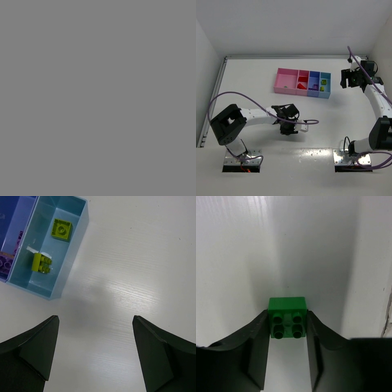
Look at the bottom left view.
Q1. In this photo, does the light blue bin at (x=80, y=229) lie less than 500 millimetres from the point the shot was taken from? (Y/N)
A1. Y

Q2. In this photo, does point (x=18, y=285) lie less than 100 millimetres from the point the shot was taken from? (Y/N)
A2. N

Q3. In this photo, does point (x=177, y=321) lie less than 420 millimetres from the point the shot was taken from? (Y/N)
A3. Y

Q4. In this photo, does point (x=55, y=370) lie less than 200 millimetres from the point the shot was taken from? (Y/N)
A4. N

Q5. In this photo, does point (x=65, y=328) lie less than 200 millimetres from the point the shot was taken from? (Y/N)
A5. N

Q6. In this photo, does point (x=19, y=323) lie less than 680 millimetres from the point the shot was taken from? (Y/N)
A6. Y

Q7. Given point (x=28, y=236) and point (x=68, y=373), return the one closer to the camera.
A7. point (x=28, y=236)

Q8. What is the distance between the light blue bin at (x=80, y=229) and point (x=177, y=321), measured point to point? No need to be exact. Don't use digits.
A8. two hundred fifty-eight millimetres

